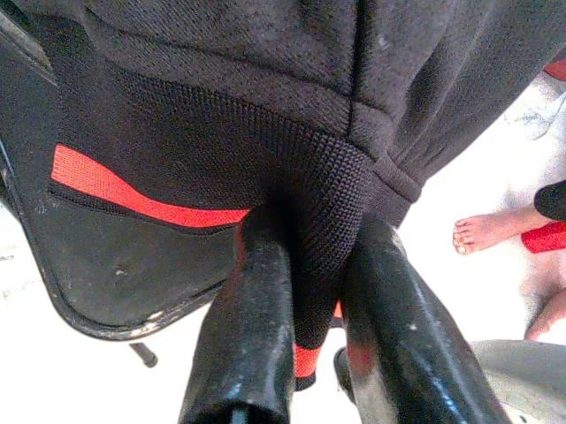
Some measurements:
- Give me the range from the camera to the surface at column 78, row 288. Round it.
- 31 cm.
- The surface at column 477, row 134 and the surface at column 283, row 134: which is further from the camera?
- The surface at column 477, row 134, it's more distant.
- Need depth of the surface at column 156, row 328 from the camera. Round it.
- The camera is 32 cm from the surface at column 156, row 328.
